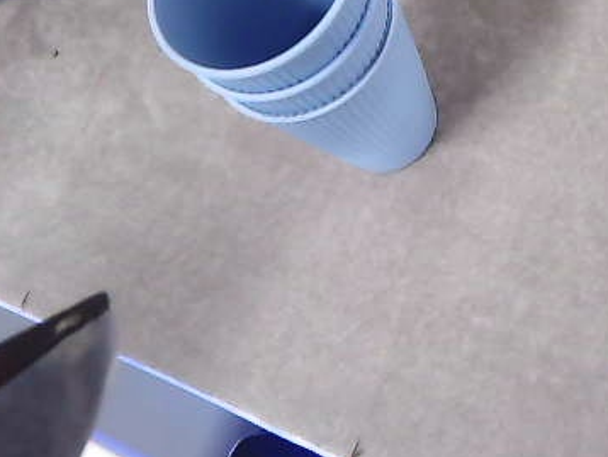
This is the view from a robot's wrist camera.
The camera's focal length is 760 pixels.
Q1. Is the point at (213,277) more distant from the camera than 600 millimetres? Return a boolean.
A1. False

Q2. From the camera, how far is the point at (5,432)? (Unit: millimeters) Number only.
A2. 103

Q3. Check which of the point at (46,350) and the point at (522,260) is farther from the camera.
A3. point at (522,260)

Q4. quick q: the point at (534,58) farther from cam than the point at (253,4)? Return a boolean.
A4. True

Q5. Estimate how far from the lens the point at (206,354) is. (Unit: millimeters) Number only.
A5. 405

